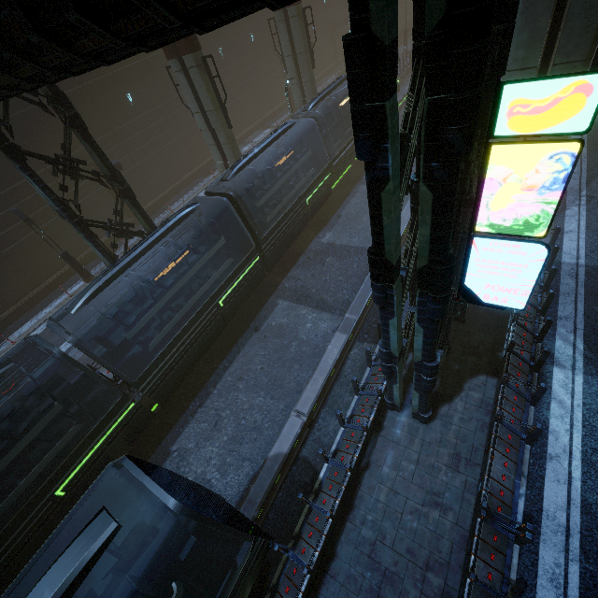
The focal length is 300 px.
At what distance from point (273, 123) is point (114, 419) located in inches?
1343

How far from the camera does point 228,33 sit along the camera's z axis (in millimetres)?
30734

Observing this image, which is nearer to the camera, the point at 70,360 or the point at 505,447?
the point at 505,447

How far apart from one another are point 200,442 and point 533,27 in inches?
698

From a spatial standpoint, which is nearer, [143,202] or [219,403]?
[219,403]

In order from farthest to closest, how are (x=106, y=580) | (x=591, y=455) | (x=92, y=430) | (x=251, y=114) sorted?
(x=251, y=114) → (x=92, y=430) → (x=591, y=455) → (x=106, y=580)

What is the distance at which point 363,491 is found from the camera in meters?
8.61

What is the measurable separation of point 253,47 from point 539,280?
127 ft

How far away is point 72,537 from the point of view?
10.8 m

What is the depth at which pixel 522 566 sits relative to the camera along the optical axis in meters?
6.88

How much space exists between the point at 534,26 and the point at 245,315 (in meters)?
15.1

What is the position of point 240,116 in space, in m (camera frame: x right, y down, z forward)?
(-6.76, -21.15, 34.62)

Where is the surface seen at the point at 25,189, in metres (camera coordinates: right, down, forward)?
(-18.65, -7.49, 20.41)

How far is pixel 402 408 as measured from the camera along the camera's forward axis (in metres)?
9.88

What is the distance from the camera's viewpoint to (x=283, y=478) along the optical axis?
33.5 feet

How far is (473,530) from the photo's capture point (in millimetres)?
7277

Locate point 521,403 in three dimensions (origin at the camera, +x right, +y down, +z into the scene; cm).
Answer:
(654, 306, 877)

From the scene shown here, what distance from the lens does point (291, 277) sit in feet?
56.8

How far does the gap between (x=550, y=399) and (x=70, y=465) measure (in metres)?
15.1

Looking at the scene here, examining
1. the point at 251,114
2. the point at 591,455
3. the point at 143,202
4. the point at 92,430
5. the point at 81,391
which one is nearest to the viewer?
the point at 591,455

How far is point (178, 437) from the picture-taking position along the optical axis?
40.7ft

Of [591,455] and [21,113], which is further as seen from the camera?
[21,113]

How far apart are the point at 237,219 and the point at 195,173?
65.4 feet
